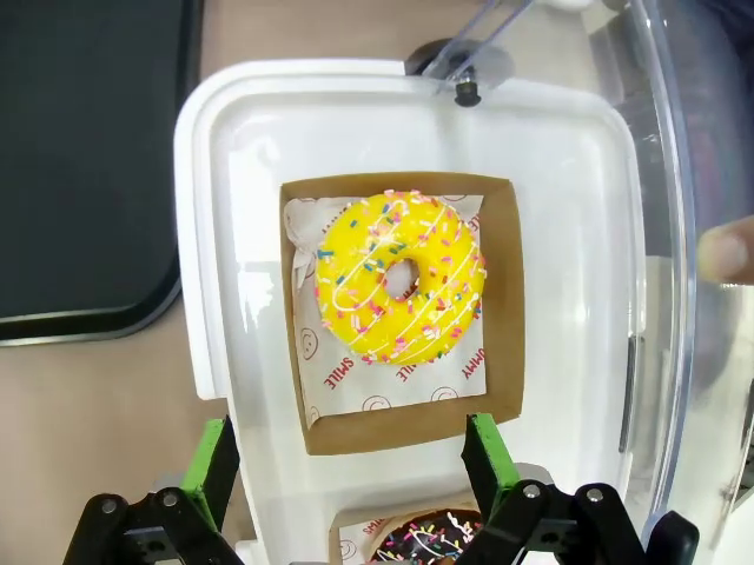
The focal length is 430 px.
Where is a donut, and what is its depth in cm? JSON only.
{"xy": [383, 230], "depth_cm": 20.4}
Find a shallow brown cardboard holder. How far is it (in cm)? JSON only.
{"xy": [359, 432], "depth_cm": 23.0}
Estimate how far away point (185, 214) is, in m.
0.200
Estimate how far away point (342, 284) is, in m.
0.206
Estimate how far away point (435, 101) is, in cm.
24.1
